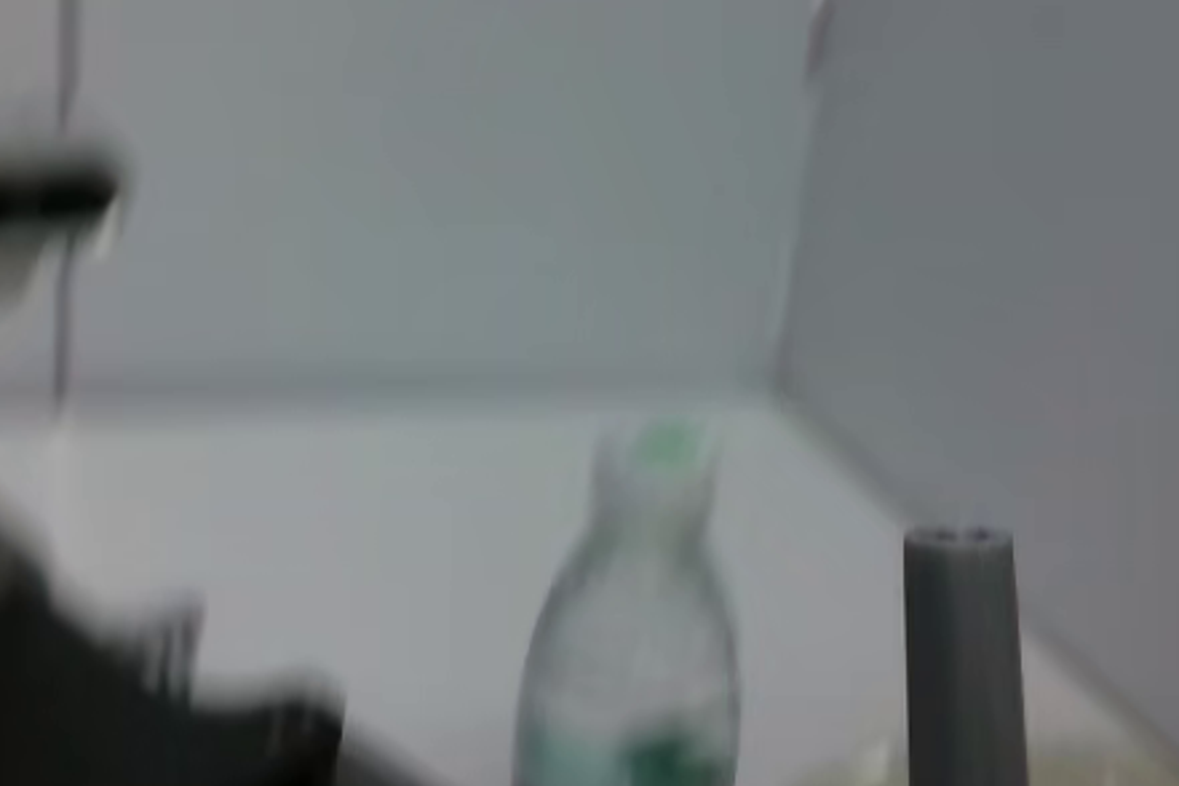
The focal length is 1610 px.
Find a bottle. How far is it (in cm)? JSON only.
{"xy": [632, 693], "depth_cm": 40.5}
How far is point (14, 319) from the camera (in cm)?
80.9
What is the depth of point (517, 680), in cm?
61.1
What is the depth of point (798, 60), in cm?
89.6
